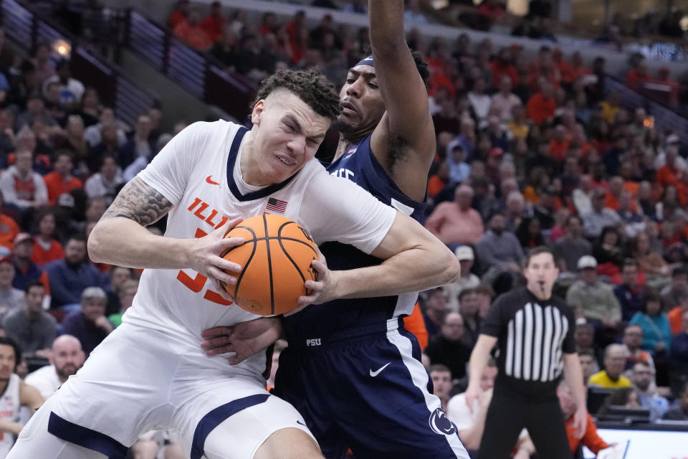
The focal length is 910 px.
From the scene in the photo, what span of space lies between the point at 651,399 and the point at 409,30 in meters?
10.3

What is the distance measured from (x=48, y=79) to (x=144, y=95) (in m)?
1.38

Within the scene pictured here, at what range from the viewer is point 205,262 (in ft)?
10.0

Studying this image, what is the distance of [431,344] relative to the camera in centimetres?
918

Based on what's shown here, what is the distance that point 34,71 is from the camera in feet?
39.7

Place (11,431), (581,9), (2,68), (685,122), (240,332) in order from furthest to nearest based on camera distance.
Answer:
(581,9) > (685,122) > (2,68) > (11,431) > (240,332)

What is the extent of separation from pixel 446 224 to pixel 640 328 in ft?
8.95

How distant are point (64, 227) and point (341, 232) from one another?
23.2 ft

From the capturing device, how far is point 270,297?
10.2ft

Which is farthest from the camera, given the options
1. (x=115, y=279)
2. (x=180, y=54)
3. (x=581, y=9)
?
(x=581, y=9)

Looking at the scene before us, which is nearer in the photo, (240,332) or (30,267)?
(240,332)

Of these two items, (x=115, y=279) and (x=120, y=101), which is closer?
(x=115, y=279)

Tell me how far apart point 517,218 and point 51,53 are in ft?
22.9

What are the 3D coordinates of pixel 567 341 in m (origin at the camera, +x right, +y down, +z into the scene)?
(1.76, 0.88, 7.20)

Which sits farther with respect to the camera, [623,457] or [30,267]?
[30,267]

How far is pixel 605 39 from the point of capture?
2178 centimetres

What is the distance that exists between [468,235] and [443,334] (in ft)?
9.24

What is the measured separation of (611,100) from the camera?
18375 millimetres

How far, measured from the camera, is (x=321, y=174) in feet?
11.6

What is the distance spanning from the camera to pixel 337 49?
52.0ft

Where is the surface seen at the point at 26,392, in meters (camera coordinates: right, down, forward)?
(-2.36, 1.21, 6.80)

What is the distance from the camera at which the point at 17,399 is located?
678 cm

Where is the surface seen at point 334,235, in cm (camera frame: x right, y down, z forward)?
(-4, 2, 357)
